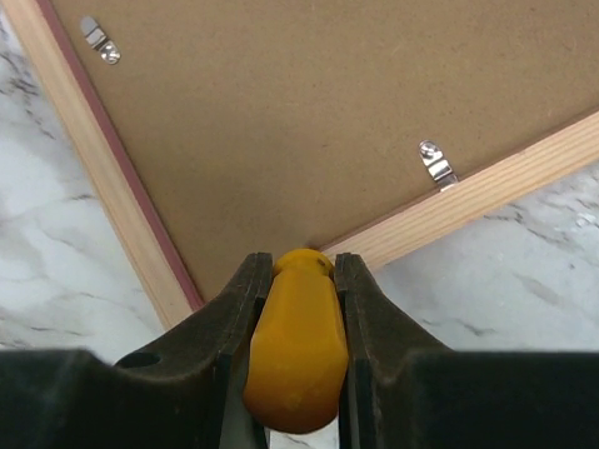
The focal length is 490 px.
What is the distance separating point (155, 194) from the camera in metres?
0.214

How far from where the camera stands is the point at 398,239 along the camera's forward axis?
0.637 ft

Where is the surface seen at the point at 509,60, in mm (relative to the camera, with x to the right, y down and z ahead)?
(79, -62, 178)

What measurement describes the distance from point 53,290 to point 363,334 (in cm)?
19.9

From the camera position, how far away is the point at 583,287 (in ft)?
0.622

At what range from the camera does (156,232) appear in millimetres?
212

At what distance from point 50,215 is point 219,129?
0.313 ft

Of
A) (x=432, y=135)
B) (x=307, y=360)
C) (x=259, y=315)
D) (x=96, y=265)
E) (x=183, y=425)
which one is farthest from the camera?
(x=96, y=265)

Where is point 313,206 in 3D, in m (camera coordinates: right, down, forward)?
(0.006, -0.007, 0.200)

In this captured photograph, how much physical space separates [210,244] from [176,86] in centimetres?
6.8

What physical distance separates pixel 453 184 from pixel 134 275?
0.481 ft

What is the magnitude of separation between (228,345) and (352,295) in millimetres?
34

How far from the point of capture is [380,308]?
3.86 inches

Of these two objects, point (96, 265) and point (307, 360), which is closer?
point (307, 360)

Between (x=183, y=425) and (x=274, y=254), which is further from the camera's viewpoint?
(x=274, y=254)

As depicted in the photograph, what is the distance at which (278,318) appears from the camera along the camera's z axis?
0.302ft

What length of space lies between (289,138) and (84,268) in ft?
0.381

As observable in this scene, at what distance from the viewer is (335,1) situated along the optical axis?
18.9 centimetres

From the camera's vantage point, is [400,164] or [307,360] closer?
[307,360]

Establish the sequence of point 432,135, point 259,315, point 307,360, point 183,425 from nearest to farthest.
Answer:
point 183,425 → point 307,360 → point 259,315 → point 432,135

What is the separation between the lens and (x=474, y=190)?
18.5 cm

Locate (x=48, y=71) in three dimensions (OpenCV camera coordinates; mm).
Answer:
(-107, -65, 212)

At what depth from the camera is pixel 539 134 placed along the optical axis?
0.586ft
